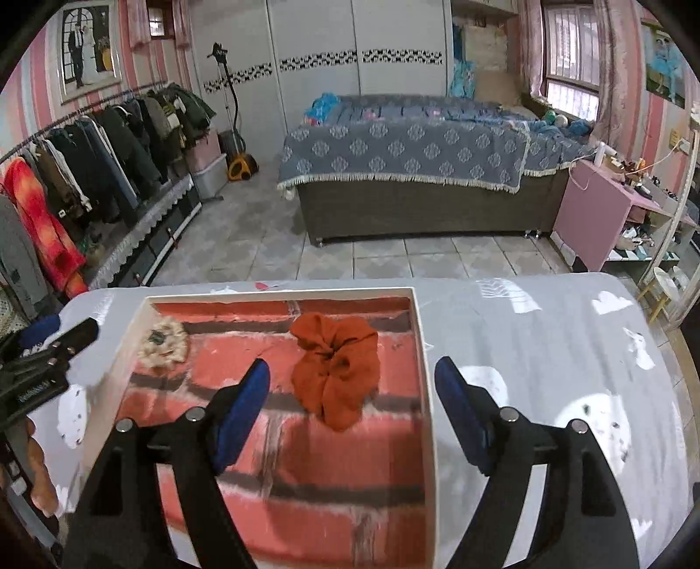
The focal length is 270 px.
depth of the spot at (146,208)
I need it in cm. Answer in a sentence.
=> In camera coordinates, the spot at (146,208) has a depth of 149.6 centimetres.
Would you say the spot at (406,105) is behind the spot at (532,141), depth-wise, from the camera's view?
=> Yep.
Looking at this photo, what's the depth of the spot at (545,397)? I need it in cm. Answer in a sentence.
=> Along the camera's viewing axis, the spot at (545,397) is 17.5 centimetres out.
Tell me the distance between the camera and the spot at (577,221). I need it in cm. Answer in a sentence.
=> The spot at (577,221) appears at a camera distance of 115.1 centimetres.
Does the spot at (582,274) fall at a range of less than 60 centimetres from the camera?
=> Yep.
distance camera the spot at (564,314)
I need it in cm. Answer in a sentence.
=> The picture puts the spot at (564,314) at a depth of 23.0 centimetres.
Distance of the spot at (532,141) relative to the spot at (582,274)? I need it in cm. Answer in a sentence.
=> The distance separating the spot at (582,274) and the spot at (532,141) is roughly 124.9 centimetres.
